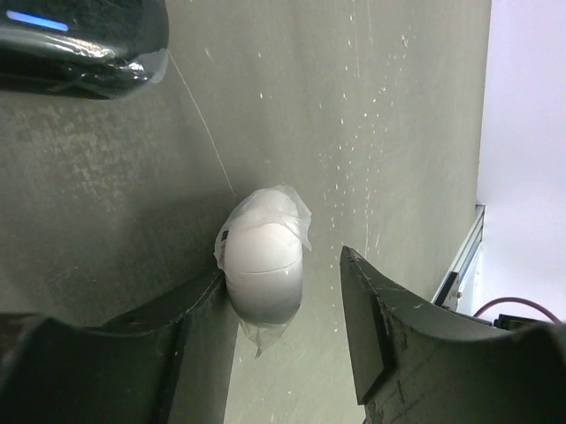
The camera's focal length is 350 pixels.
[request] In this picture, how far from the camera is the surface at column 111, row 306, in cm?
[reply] Its depth is about 11.2 centimetres.
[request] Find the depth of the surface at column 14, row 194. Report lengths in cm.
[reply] 8.7 centimetres or so.
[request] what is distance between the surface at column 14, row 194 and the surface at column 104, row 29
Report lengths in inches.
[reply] Around 1.9 inches.
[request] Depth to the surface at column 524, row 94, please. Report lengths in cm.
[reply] About 54.2 centimetres.
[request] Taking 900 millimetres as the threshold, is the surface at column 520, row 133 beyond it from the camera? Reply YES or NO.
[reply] NO
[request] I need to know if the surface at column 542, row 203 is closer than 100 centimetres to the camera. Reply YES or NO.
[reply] YES
